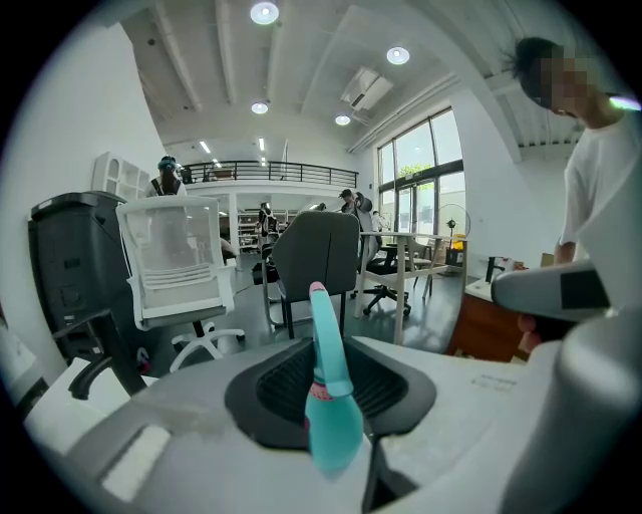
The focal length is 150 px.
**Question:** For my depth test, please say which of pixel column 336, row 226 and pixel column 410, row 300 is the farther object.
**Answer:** That would be pixel column 410, row 300.

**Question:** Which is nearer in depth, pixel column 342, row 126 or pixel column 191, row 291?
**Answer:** Pixel column 191, row 291, it seems.

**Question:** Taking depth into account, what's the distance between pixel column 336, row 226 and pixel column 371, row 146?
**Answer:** Close to 566 cm.

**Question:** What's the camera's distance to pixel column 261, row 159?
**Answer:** Roughly 472 cm.

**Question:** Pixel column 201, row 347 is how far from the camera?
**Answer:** 75 cm or so.

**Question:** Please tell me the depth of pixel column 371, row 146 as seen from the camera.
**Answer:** 443 cm, roughly.

